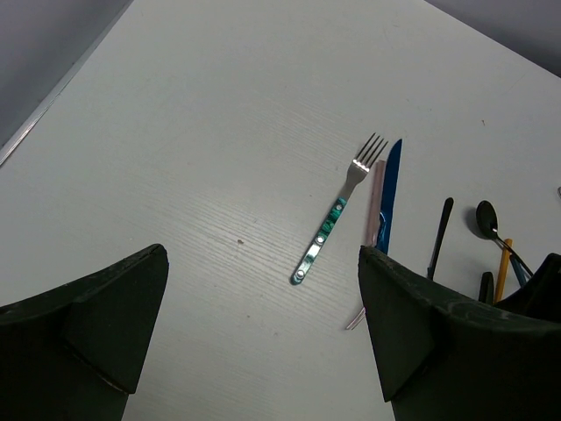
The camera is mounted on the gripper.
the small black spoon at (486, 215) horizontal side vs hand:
Right.
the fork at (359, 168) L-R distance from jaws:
11.2 cm right.
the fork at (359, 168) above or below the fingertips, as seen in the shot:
Above.
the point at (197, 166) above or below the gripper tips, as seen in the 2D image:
Above.
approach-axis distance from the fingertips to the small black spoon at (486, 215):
19.5 cm.
